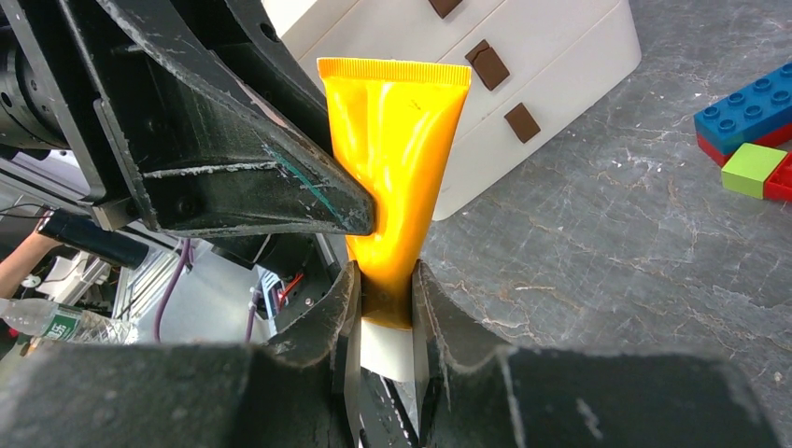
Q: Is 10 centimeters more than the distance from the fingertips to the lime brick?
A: no
